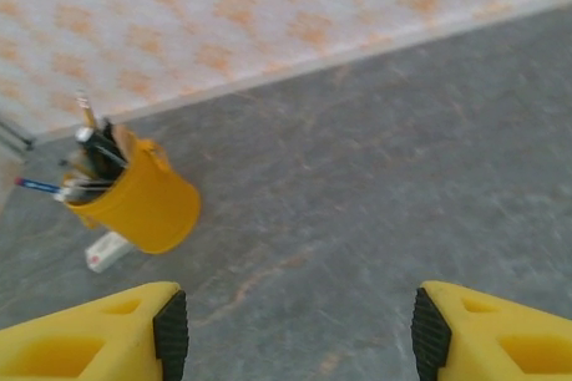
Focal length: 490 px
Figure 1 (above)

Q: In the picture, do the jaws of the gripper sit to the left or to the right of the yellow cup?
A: right
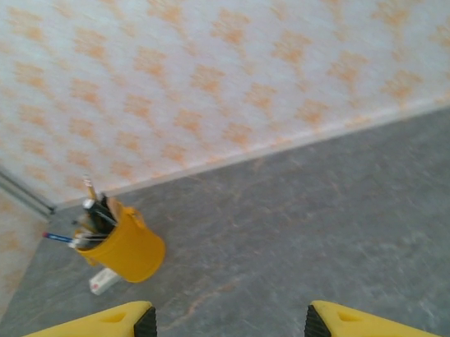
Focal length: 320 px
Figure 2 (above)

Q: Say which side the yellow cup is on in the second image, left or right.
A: left
